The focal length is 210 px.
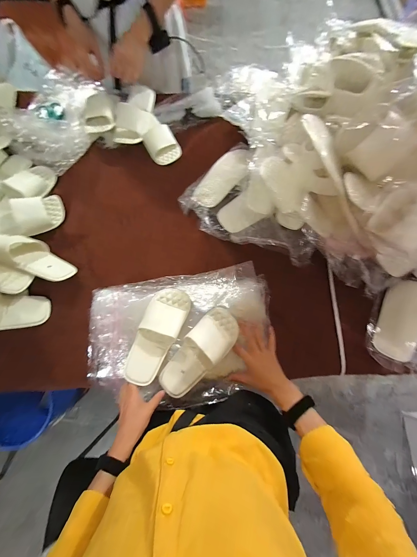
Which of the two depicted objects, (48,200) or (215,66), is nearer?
(48,200)

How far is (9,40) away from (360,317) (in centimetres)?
170.9

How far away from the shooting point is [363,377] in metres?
1.244

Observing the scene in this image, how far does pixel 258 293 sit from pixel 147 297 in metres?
0.282

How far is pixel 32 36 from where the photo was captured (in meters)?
0.960

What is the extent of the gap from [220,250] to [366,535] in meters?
0.557

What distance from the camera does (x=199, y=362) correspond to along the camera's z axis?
1.651 ft

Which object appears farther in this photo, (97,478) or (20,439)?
(20,439)

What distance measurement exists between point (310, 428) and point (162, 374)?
32.2 centimetres

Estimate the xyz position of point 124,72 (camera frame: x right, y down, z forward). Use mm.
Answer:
(-253, -616, 626)

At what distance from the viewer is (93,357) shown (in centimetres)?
51.9

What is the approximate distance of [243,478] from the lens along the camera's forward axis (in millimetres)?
302

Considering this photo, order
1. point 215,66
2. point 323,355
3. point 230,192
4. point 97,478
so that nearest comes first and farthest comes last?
point 97,478
point 323,355
point 230,192
point 215,66

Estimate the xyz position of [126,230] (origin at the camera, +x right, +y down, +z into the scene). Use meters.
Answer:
(-0.248, -0.145, 0.629)

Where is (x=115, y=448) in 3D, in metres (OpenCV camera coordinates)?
(-0.176, 0.320, 0.394)

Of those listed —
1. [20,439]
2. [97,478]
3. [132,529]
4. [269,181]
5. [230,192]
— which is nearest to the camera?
[132,529]

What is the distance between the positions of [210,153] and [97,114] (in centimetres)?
38.6

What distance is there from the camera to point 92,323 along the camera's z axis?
20.68 inches

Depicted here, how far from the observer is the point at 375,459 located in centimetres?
113.8

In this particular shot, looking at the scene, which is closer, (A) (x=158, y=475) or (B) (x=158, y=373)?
(A) (x=158, y=475)

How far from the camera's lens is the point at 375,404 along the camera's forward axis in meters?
1.216

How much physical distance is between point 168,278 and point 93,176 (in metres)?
0.395

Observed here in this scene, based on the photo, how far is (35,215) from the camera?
60.4 cm
